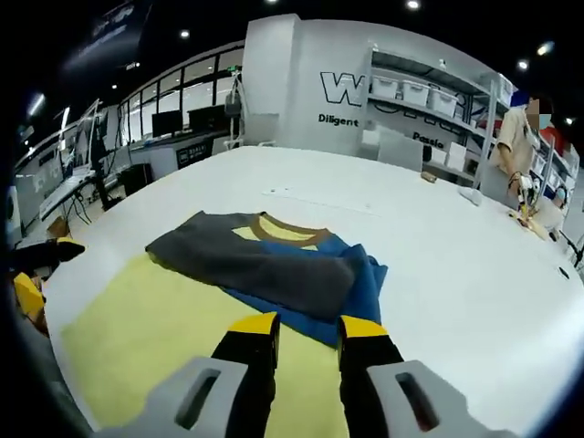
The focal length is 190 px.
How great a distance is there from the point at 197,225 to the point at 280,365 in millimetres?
259

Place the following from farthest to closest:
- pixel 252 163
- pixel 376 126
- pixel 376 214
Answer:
1. pixel 376 126
2. pixel 252 163
3. pixel 376 214

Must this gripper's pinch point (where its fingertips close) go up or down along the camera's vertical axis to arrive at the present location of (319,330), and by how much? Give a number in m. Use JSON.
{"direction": "down", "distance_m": 0.046}

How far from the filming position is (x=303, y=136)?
7.979ft

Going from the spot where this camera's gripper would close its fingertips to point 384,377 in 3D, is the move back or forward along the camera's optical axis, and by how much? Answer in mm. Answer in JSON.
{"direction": "back", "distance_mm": 79}

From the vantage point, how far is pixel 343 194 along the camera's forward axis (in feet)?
1.54

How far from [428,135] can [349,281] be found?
2693 mm

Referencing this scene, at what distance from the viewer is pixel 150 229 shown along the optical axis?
300 millimetres

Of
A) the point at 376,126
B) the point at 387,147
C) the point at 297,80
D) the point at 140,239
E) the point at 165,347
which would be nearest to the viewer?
the point at 165,347

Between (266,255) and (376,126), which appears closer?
(266,255)

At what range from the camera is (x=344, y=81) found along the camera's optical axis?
190.2 cm

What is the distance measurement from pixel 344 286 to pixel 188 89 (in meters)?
4.61

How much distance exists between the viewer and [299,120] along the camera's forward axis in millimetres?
2329

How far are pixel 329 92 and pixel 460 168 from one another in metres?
1.86

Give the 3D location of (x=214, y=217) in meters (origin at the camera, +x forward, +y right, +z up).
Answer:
(0.337, -0.166, 0.022)

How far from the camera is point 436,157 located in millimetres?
1603

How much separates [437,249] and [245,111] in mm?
2534

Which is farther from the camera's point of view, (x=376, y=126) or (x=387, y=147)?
(x=376, y=126)

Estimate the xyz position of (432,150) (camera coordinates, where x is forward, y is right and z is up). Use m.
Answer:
(1.566, 1.355, 0.829)

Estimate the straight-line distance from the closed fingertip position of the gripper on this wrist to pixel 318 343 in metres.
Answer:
0.07

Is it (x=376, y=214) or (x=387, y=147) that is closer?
(x=376, y=214)

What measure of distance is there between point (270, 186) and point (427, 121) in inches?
100.11

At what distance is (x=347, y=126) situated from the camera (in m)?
2.22

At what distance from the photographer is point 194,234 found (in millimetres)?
272

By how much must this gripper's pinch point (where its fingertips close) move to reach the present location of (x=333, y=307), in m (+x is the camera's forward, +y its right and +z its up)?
(0.067, 0.022, -0.029)

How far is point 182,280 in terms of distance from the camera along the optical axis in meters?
0.21

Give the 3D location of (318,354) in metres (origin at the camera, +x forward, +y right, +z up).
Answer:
(0.153, 0.014, -0.118)
